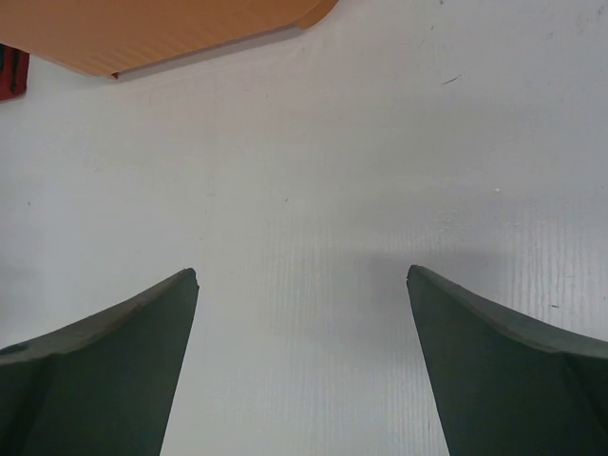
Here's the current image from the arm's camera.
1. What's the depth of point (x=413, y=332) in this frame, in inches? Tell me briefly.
The camera sees point (x=413, y=332) at a depth of 10.8 inches.
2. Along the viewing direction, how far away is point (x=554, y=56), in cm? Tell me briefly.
From the viewpoint of this photo, point (x=554, y=56) is 25.0 centimeters away.
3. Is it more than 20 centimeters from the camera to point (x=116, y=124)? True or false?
True.
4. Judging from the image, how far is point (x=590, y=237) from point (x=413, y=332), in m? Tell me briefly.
The Euclidean distance from point (x=590, y=237) to point (x=413, y=332) measures 0.130 meters.
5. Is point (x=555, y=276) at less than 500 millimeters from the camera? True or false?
True.
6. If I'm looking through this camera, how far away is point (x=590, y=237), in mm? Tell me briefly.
Point (x=590, y=237) has a depth from the camera of 234 millimeters.
